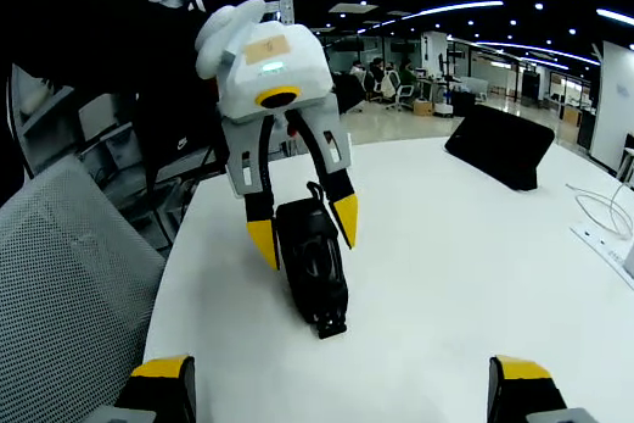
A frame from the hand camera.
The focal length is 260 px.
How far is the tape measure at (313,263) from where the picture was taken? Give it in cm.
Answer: 18.6
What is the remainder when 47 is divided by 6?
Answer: The remainder is 5.
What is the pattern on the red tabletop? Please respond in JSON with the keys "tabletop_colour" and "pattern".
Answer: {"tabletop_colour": "white, not red", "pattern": "none, it is plain"}
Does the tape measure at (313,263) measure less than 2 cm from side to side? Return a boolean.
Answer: False
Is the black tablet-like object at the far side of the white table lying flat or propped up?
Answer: It is propped up at an angle on the table.
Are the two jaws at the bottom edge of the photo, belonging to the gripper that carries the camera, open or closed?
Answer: The gripper is open, with its two jaws set wide apart.
